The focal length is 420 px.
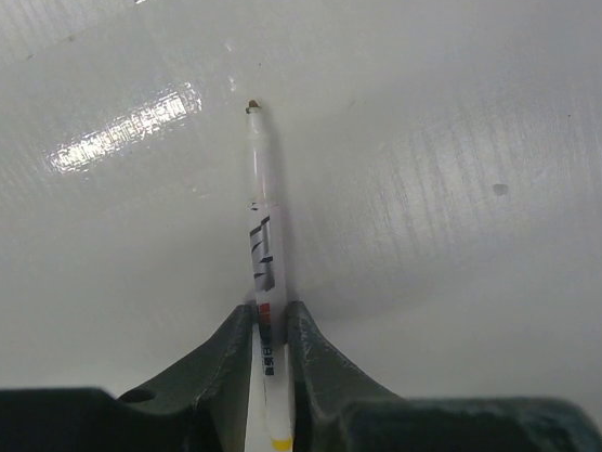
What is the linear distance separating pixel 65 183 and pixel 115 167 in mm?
17

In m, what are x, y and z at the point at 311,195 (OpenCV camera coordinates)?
(0.003, -0.009, 0.122)

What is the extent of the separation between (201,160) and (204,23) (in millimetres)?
35

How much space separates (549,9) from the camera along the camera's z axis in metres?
0.106

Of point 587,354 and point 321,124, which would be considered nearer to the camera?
point 321,124

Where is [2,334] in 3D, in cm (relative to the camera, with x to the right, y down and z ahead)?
(-10.6, 3.8, 14.5)

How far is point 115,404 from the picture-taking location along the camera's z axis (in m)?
0.038

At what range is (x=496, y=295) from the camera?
0.454 feet

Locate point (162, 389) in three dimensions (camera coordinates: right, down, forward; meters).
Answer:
(-0.025, 0.030, 0.074)

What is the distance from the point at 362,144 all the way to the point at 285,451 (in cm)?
12.6

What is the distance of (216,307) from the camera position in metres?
0.140

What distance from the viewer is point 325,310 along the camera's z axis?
0.140 m

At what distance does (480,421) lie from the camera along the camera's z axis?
0.109 feet

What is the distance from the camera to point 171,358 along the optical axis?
0.488 feet

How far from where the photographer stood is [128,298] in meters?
0.139

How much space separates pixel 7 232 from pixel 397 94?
0.409ft

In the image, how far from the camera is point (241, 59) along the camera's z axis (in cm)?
11.0

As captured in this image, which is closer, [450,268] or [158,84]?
[158,84]

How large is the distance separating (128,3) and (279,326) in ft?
0.323

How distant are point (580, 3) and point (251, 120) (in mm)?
87

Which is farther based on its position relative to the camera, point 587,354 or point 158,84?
point 587,354
